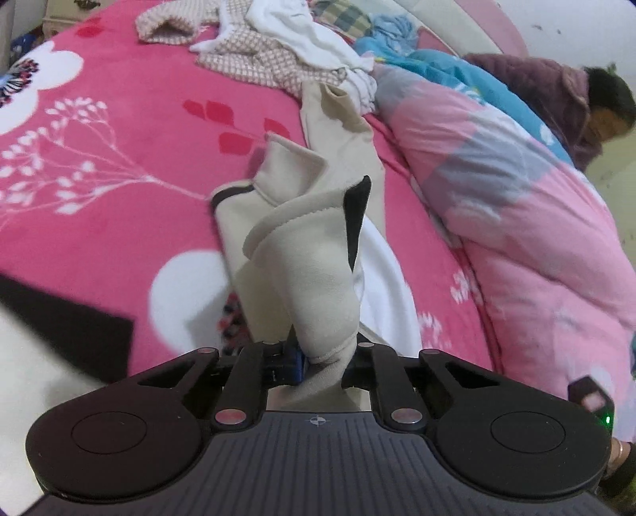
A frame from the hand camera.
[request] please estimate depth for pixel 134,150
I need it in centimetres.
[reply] 26.0 centimetres
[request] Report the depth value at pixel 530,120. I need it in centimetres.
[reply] 47.0 centimetres
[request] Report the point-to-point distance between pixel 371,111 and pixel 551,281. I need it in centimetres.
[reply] 49.5 centimetres
